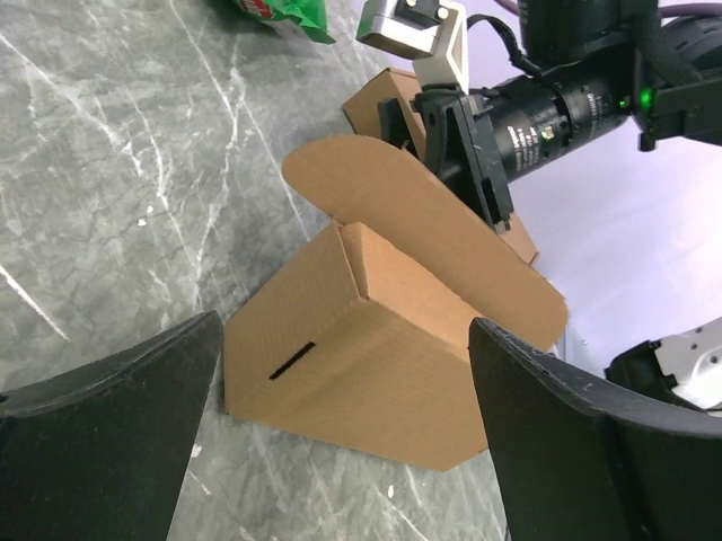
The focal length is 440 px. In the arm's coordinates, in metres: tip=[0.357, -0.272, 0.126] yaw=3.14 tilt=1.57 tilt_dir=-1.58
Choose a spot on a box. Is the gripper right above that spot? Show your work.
Box: at (346, 355)
Going straight down, the gripper lands at: (184, 413)
Gap right in the picture ≈ 0.036 m
Gap up in the picture ≈ 0.018 m
Picture right, in the arm's axes = (cos(yaw), sin(yaw)) = (cos(3.14), sin(3.14)) = (-1.000, 0.002)
Picture up, in the arm's axes = (-sin(yaw), cos(yaw)) = (-0.002, -1.000)
Move = gap right × picture right + gap up × picture up = 0.036 × (-1.000, 0.002) + 0.018 × (-0.002, -1.000) = (-0.036, -0.018) m
New position = tip + move = (0.357, -0.272) + (-0.036, -0.018) = (0.321, -0.290) m
Length of the move = √((-0.036)² + (-0.018)²) = 0.040 m
Lined up (within 0.02 m)? 0.040 ≥ 0.02, so no
